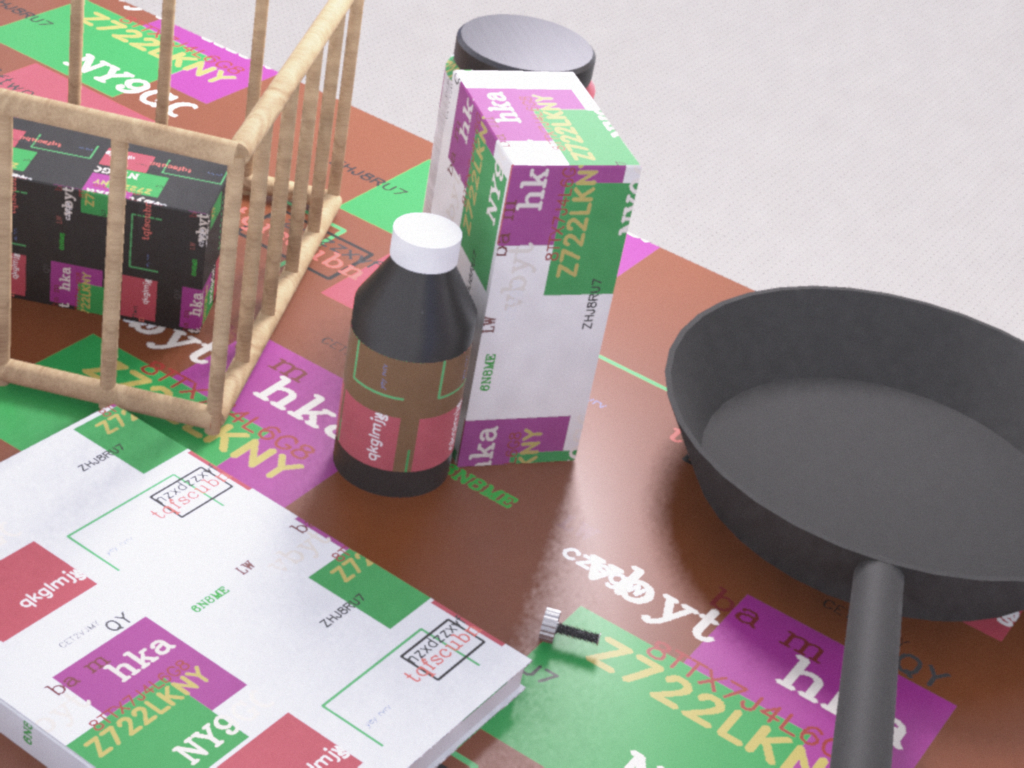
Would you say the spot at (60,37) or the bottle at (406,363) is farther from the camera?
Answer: The spot at (60,37)
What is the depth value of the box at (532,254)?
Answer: About 31.6 inches
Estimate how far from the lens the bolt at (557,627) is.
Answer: About 30.1 inches
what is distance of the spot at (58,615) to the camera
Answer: About 28.0 inches
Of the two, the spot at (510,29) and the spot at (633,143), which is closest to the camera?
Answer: The spot at (510,29)
